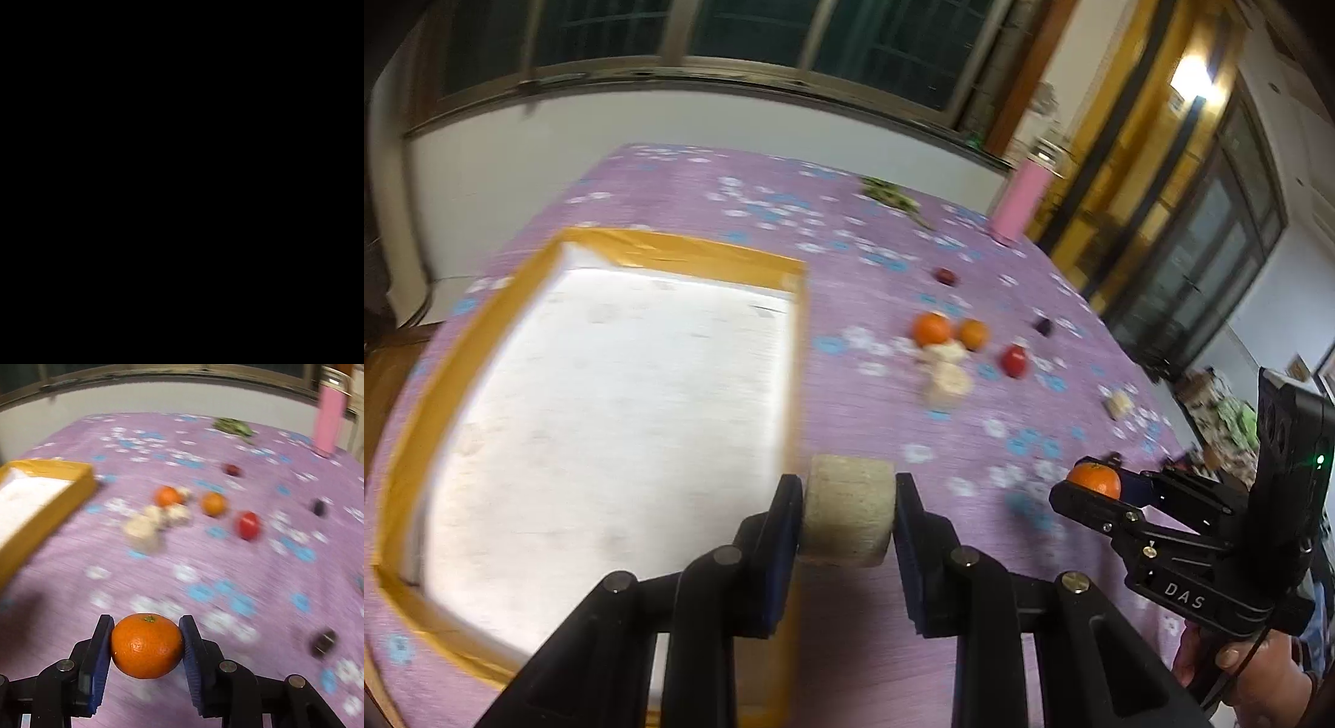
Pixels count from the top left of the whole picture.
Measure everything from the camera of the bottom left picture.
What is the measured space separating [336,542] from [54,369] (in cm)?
188.5

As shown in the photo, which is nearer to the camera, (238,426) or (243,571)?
(243,571)

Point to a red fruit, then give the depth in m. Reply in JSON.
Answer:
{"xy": [249, 524], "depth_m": 0.245}

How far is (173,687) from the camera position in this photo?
14.6cm

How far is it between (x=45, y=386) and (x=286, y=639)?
1699mm

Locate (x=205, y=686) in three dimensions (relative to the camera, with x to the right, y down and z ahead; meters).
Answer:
(0.010, 0.047, 0.069)

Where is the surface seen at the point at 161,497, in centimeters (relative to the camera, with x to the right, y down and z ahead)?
(-2.2, -5.6, 26.5)

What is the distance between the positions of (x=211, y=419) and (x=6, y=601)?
63.9 centimetres

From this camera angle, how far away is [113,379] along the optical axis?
1.065 metres

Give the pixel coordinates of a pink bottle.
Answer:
(329, 417)

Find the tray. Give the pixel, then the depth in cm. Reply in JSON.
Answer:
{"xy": [54, 468], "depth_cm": 33.1}

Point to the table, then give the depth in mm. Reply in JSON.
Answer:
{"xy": [221, 573], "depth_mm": 223}

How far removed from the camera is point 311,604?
7.91 inches

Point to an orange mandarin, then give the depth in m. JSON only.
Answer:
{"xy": [147, 645], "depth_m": 0.090}

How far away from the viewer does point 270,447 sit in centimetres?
48.0

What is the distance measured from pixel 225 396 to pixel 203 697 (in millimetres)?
1342

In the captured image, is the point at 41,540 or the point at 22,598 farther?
the point at 41,540

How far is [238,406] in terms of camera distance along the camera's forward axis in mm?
1091

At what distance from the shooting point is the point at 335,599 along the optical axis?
8.05 inches

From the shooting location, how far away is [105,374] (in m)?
1.090

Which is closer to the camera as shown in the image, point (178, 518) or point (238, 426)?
point (178, 518)

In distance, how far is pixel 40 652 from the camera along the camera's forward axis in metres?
0.154
